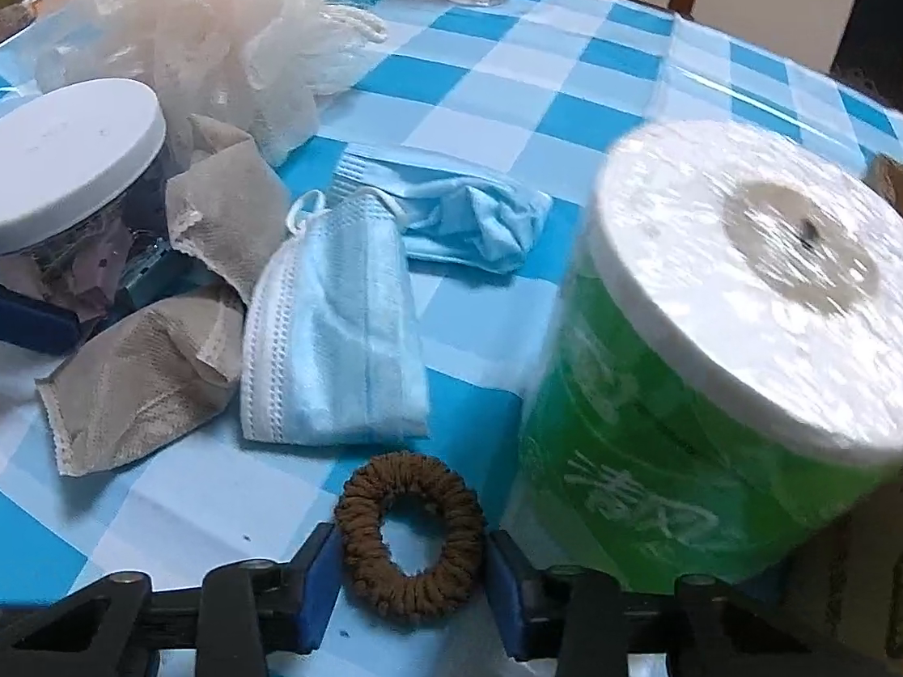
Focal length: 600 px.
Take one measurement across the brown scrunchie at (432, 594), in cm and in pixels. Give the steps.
Physical span ≈ 4.7 cm
Edge pixels: (395, 452), (430, 618)
Apparent span = √((430 − 395)² + (618 − 452)²) = 170 px
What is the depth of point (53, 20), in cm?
19.7
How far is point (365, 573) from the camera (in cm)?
15.4
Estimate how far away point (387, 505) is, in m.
0.171
